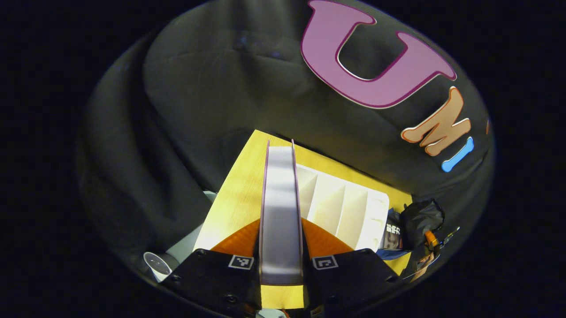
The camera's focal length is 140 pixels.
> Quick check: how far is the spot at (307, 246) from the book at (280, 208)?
0.045 m
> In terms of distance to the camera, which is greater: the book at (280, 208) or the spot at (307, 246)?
the book at (280, 208)
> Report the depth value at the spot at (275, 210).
0.114 m
